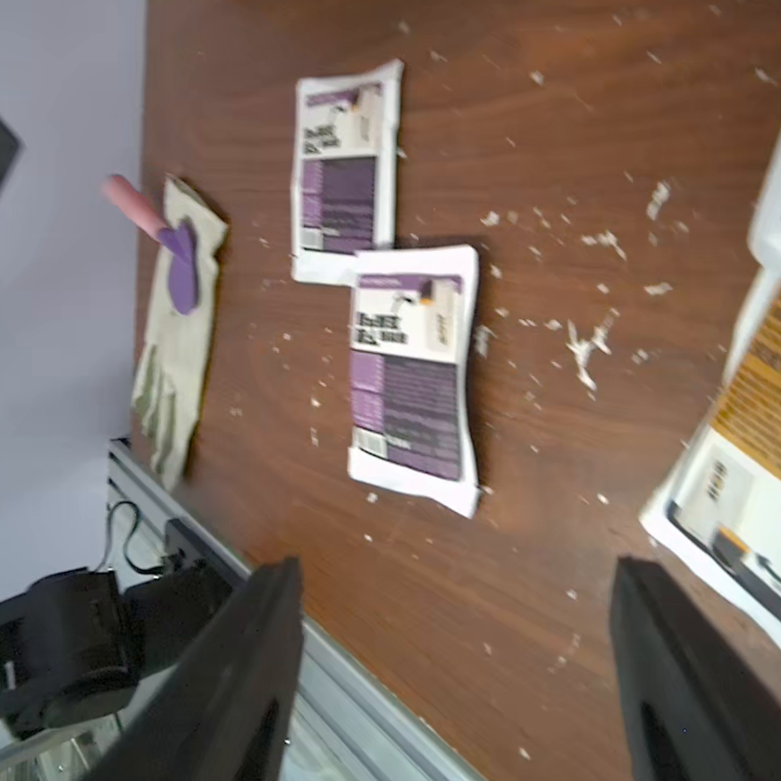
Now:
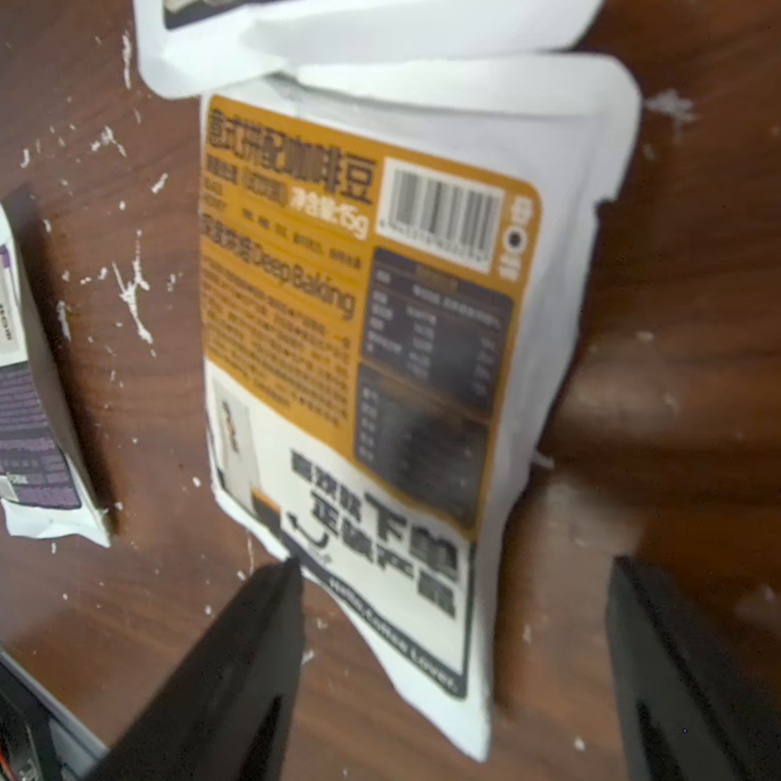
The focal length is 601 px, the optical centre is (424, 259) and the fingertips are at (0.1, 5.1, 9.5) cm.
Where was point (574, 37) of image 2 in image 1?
out of view
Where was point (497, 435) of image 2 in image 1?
out of view
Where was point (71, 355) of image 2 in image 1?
[479, 367]
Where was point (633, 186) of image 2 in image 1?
out of view
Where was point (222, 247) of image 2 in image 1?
[774, 369]
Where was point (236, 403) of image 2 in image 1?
[738, 469]
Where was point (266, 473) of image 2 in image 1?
[749, 523]
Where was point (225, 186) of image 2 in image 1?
out of view
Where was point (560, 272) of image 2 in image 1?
out of view
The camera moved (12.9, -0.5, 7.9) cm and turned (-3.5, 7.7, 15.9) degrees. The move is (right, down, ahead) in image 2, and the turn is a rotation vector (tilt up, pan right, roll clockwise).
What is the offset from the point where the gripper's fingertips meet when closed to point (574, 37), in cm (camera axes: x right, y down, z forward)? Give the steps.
Same point in image 1: out of view, so can't triangulate
Depth by eye ≈ 8.1 cm
Right of the camera ≈ 2.0 cm
Down from the camera ≈ -2.8 cm
From the fingertips = (right, down, depth) − fingertips = (2.0, -2.8, 8.1) − (0.1, 5.1, 9.5) = (1.9, -7.9, -1.4) cm
Between the fingers? no
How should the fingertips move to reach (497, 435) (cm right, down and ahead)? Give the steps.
Same point in image 1: out of view, so can't triangulate
Depth by eye ≈ 9.7 cm
Right of the camera = (x − centre x) × depth ÷ focal length = (497 − 424) × 9.7 ÷ 601 = 1.2 cm
Down from the camera = (y − centre y) × depth ÷ focal length = (435 − 259) × 9.7 ÷ 601 = 2.8 cm
From the fingertips = (right, down, depth) − fingertips = (1.2, 2.8, 9.7) − (0.1, 5.1, 9.5) = (1.1, -2.3, 0.2) cm
Between the fingers? no
